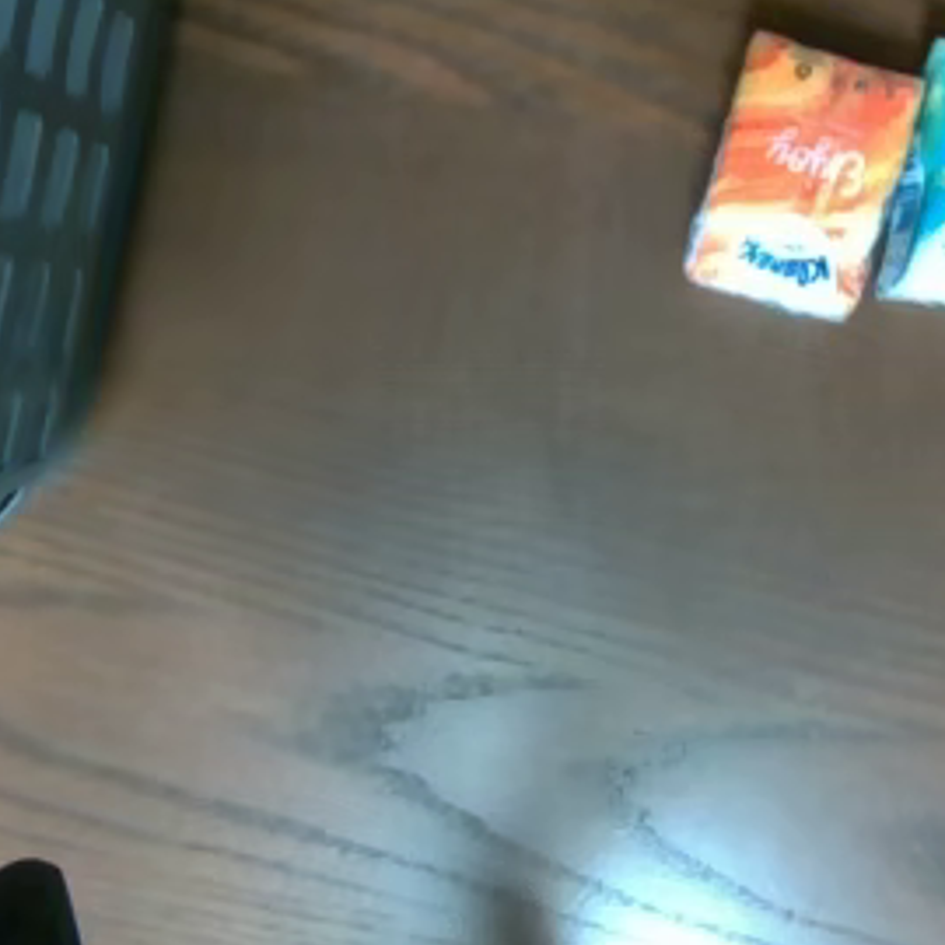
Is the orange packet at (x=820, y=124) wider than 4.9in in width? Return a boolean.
false
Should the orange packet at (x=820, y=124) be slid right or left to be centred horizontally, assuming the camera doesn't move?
left
